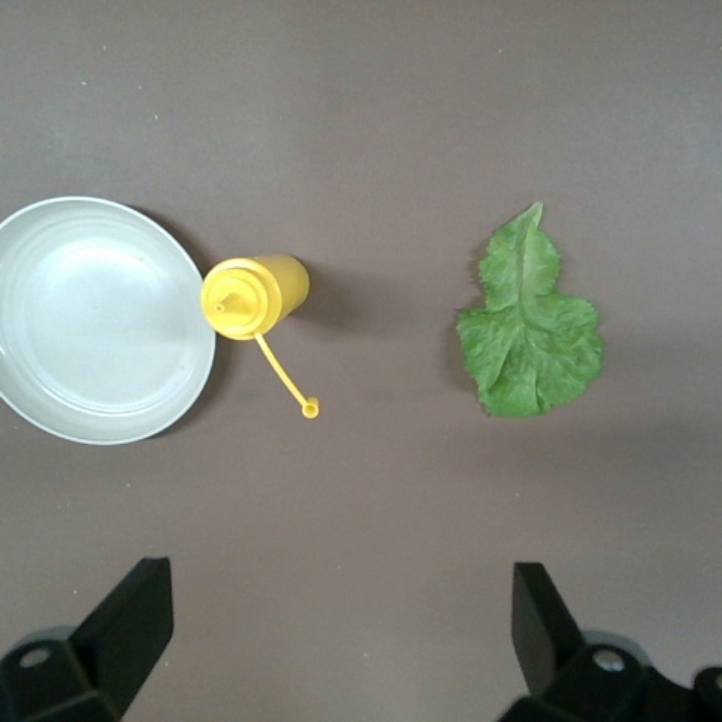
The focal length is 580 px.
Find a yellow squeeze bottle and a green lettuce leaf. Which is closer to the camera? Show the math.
Yellow squeeze bottle: at (250, 294), depth ~ 32.5 cm
Green lettuce leaf: at (530, 345), depth ~ 46.7 cm
Compare the depths: 32.5 < 46.7
Answer: yellow squeeze bottle
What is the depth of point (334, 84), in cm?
43.9
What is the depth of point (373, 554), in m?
0.527
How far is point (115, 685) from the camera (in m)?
0.118
